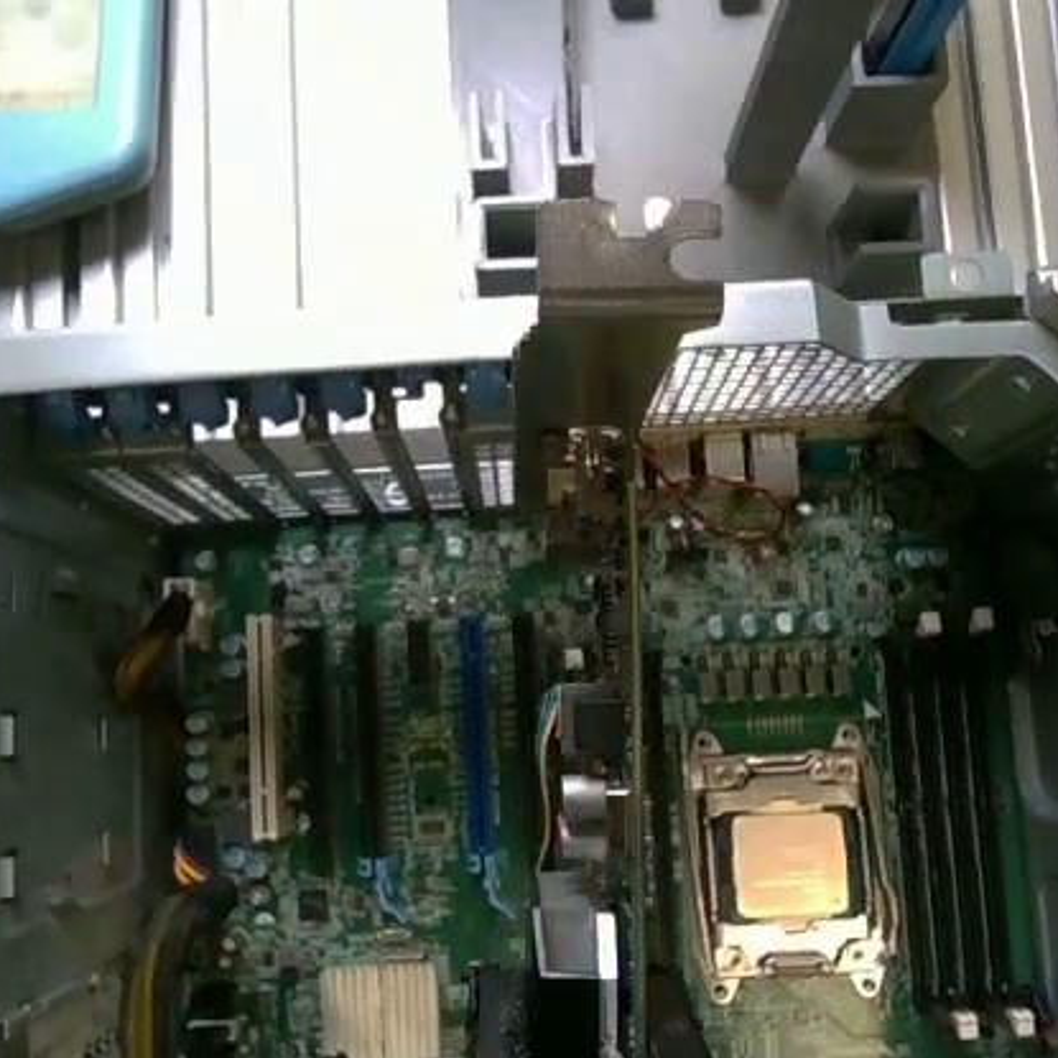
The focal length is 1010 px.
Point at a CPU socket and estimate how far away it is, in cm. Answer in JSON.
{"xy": [781, 827], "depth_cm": 37.8}
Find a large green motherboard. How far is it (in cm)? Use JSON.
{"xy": [393, 873], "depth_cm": 38.5}
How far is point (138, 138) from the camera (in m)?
0.41
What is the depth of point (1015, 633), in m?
0.38
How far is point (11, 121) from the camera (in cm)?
40.4
